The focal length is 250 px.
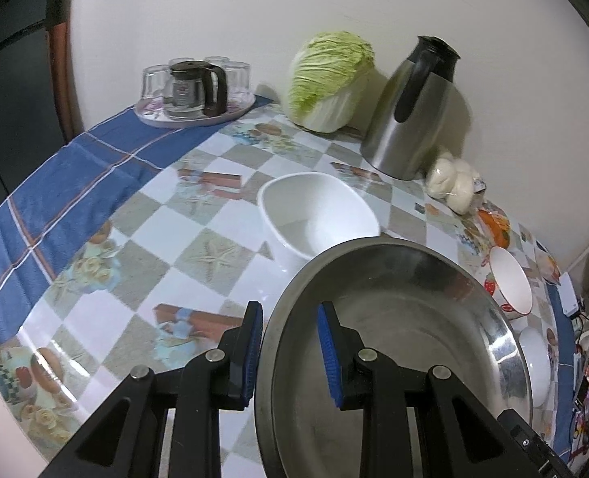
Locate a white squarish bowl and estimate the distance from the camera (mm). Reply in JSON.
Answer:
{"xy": [317, 213], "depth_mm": 295}

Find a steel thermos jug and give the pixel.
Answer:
(414, 116)

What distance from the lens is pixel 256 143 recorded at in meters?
0.395

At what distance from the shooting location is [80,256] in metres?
0.201

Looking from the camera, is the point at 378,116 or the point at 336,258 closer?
the point at 336,258

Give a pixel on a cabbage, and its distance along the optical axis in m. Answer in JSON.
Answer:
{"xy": [329, 75], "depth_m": 0.347}

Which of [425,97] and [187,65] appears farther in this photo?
[187,65]

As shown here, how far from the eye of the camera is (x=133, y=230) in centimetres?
24.0

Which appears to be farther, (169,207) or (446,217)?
(446,217)

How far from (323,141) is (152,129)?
32.8cm

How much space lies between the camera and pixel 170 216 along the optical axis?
10.35 inches

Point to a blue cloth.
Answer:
(65, 193)

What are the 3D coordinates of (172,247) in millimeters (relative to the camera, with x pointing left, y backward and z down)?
(128, -240, 8)

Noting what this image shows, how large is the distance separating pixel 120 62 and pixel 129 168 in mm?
715

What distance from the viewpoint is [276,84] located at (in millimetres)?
521

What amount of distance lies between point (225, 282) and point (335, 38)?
0.420 meters

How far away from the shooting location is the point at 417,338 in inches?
5.98

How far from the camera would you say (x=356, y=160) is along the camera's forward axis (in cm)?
43.5

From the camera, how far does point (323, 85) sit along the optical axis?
36.1 centimetres

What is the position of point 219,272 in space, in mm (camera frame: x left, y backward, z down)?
(74, -235, 33)

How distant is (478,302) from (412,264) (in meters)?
0.085

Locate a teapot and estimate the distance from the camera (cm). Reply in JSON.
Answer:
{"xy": [195, 88], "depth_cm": 37.2}

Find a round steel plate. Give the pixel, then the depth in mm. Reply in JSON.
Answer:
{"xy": [402, 331], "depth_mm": 152}
